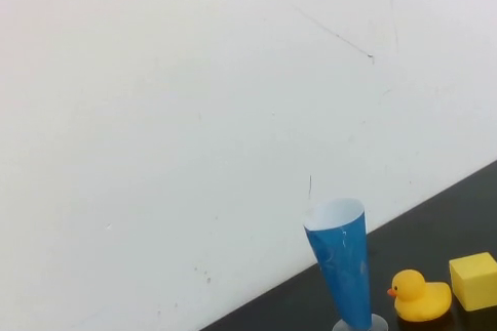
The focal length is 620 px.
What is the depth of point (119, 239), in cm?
61.0
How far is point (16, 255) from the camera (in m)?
0.56
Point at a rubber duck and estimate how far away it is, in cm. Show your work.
Pixel: (422, 301)
Edge pixels: (391, 287), (447, 310)
Span in pixels = √((447 − 391)² + (310 − 287)²) = 61 px
True span ≈ 5.4 cm
Distance = focal length × true span / span in pixels = 620 × 5.4 / 61 = 54.9 cm
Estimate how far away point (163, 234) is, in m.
0.63
